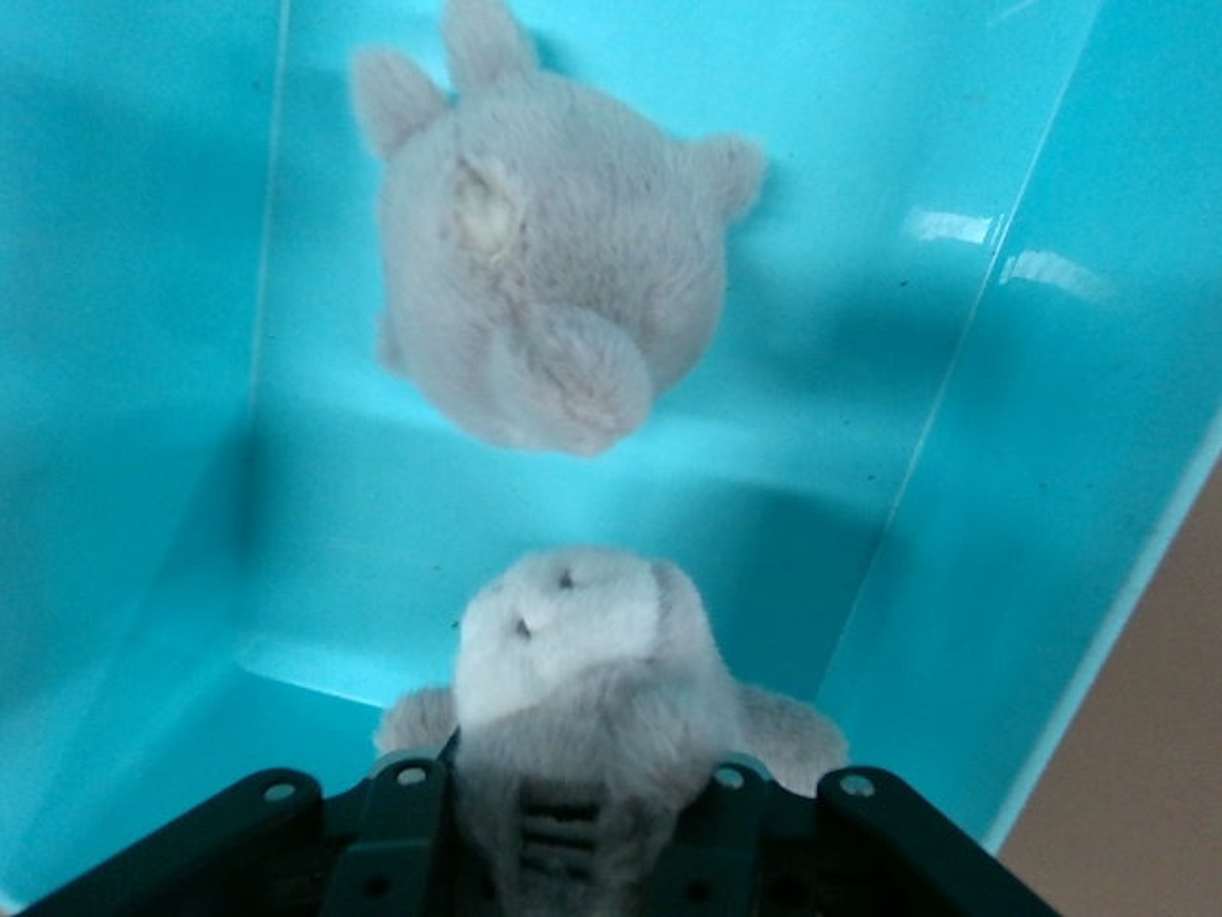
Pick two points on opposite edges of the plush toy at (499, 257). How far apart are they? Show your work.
True span ~ 8.2 cm
Edges: (422, 393), (594, 91)
Apparent span = sqrt((594 - 422)**2 + (393 - 91)**2) = 348 px
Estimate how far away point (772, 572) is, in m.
0.260
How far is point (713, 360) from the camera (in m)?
0.237
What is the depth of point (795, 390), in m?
0.238
